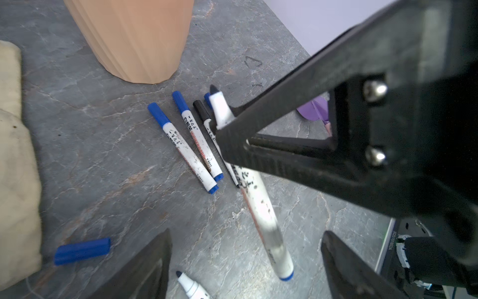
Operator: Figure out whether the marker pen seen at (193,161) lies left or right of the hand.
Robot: Left, as far as I can tell.
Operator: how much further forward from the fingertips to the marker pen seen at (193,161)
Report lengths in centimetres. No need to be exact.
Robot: Something like 12 cm.
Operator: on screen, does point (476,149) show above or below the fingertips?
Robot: Point (476,149) appears above the fingertips in the picture.
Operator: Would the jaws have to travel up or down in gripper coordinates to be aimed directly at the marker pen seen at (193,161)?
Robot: The gripper should go down.
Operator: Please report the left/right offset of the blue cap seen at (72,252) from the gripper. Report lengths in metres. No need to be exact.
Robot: Approximately 0.14 m left.
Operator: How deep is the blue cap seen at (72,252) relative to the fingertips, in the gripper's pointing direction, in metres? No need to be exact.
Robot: Looks like 0.03 m.
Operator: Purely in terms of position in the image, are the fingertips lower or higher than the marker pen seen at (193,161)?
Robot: In the image, the fingertips appear lower than the marker pen seen at (193,161).
